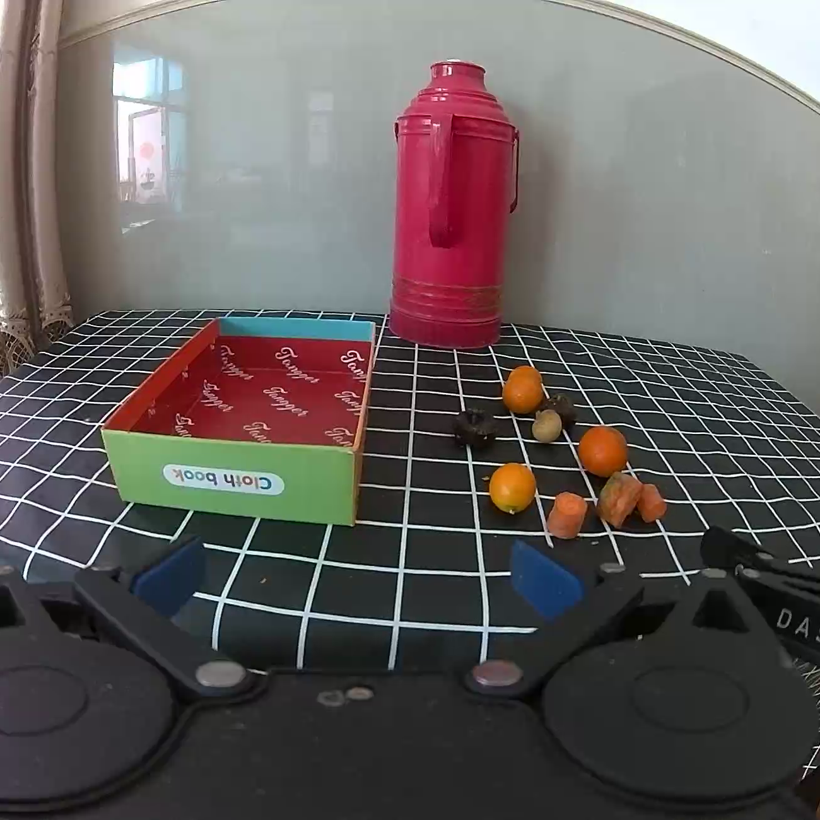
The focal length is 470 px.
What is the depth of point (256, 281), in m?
0.693
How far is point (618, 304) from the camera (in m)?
0.641
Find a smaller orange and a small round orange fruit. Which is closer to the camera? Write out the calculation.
Smaller orange: pixel (524, 385), depth ≈ 40.2 cm
Small round orange fruit: pixel (514, 485), depth ≈ 28.5 cm
Depths: 28.5 < 40.2
Answer: small round orange fruit
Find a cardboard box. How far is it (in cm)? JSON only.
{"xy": [251, 422], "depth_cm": 38.8}
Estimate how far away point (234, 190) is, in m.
0.628
